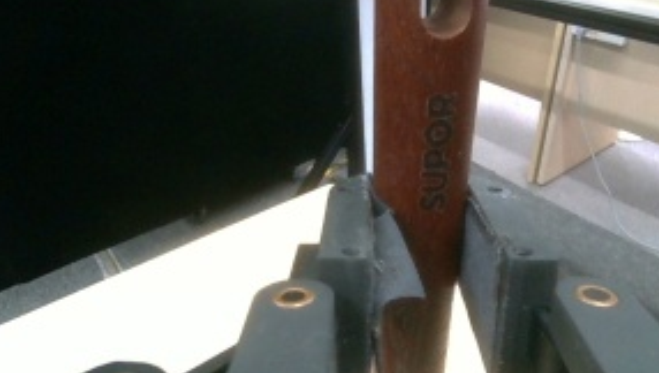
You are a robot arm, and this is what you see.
[request] The brown wooden handle seen at (432, 136) and the spot at (173, 212): distance?
[a] 2.49 metres
[b] 1.27 metres
[reply] [b]
[request] Identify whichever of the spot at (208, 132) and the brown wooden handle seen at (432, 136) lies farther from the camera.
[a] the brown wooden handle seen at (432, 136)
[b] the spot at (208, 132)
[reply] [b]
[request] Assess if the spot at (173, 212) is at a larger distance from the camera than the spot at (443, 81).
[a] Yes
[b] No
[reply] [a]
[request] How far into the scene is the spot at (261, 139), counting from the camera?
[a] 0.61 metres
[b] 1.32 metres
[reply] [b]
[request] Please report the distance between the lens and the spot at (524, 54).
[a] 3.99 metres
[b] 2.68 metres
[c] 1.80 metres
[reply] [c]
[request] Camera distance of the spot at (528, 107)?
[a] 1.20 metres
[b] 5.58 metres
[c] 2.58 metres
[d] 12.05 metres
[reply] [c]
[request] What's the 3D distance the spot at (38, 194) to the spot at (261, 139)?
[a] 0.23 metres
[b] 0.51 metres
[c] 1.11 metres
[reply] [b]
[request] Please give distance of the spot at (443, 81) from the spot at (524, 54).
[a] 1.92 metres
[b] 0.91 metres
[reply] [a]
